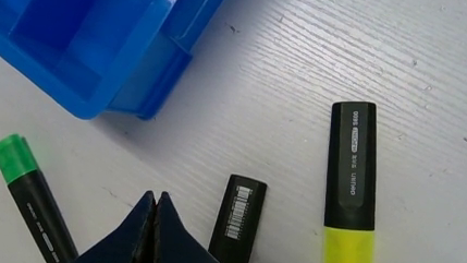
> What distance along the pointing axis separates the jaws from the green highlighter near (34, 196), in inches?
4 in along the approach axis.
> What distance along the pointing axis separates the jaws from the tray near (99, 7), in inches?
7 in along the approach axis.
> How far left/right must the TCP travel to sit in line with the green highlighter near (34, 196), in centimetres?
Estimate: 10 cm left.
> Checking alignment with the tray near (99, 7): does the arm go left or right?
That's left.
